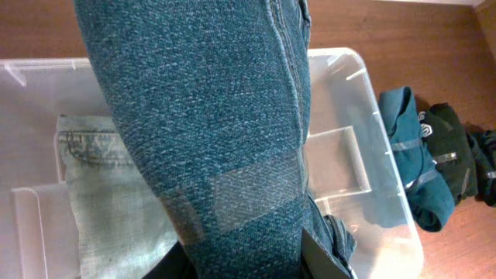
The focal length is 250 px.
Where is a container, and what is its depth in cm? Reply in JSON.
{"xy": [49, 86], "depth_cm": 22.0}
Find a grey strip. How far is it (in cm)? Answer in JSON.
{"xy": [408, 144], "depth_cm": 41.1}
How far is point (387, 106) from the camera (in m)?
0.41
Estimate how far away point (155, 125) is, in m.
0.06
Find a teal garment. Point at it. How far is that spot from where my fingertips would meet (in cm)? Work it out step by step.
Where the fingertips would meet: pixel (246, 229), depth ≈ 9.5 cm
Teal garment: pixel (429, 197), depth ≈ 38.1 cm
Forward = object depth − fingertip depth = 38.1 − 9.5 = 28.6 cm
Right of the fingertips ≈ 27.8 cm
Down from the fingertips ≈ 5.3 cm
Straight-line distance = √(forward² + right² + down²) = √(28.6² + 27.8² + 5.3²) = 40.2 cm
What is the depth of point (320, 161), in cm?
42.9
